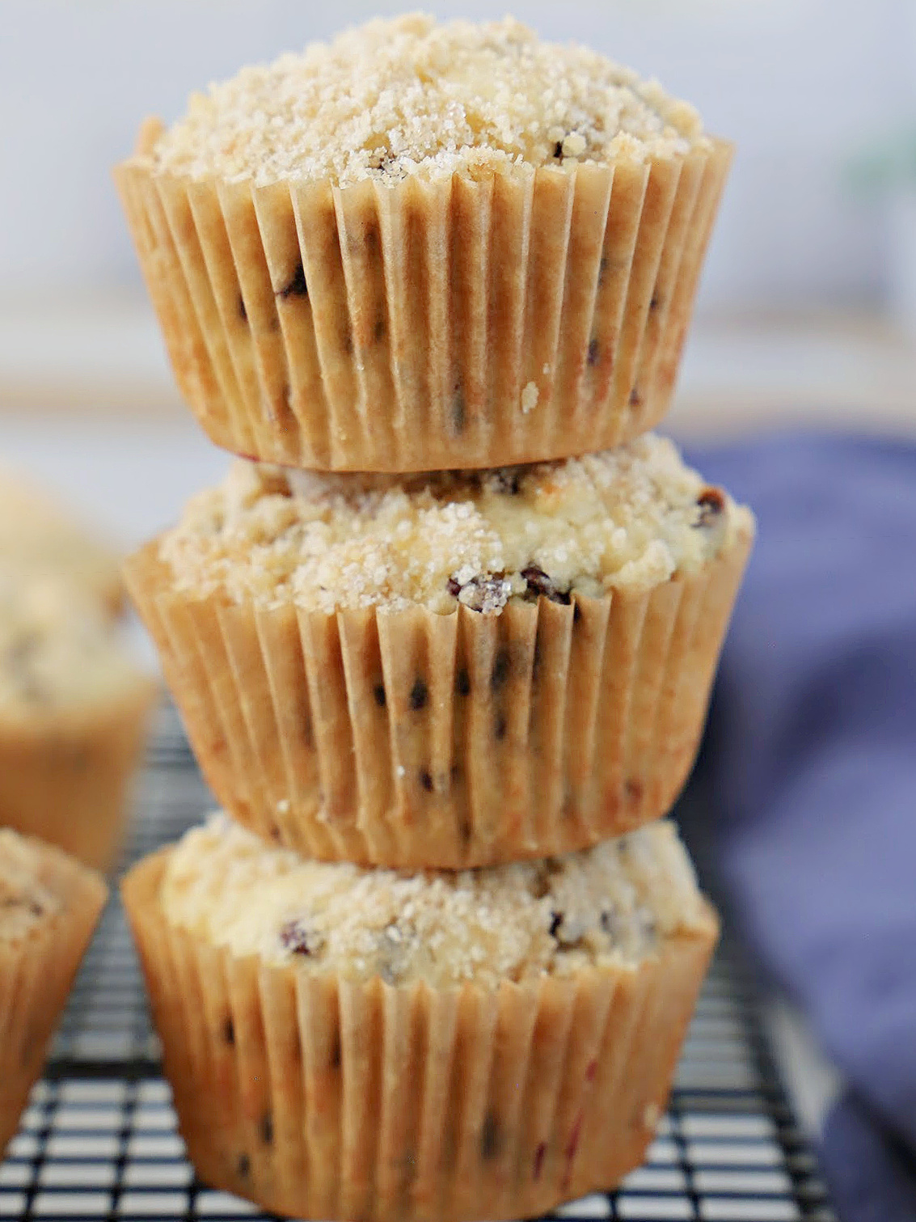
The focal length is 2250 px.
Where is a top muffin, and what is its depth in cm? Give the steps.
Position in the image: (424, 249)
Endpoints: (145, 264), (707, 234)
Size in pixels = √((707 − 145)² + (264 − 234)²) = 563 px
Physical size ≈ 6.4 cm
Depth = focal length × physical size ÷ size in pixels = 2250 × 6.4 ÷ 563 = 25.6 cm
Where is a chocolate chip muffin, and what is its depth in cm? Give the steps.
Position in the image: (445, 650)
Endpoints: (166, 674), (723, 626)
Size in pixels = √((723 − 166)² + (674 − 626)²) = 559 px
Physical size ≈ 6.7 cm
Depth = focal length × physical size ÷ size in pixels = 2250 × 6.7 ÷ 559 = 27.0 cm
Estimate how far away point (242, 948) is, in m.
0.28
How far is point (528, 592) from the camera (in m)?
0.26
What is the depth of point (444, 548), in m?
0.26
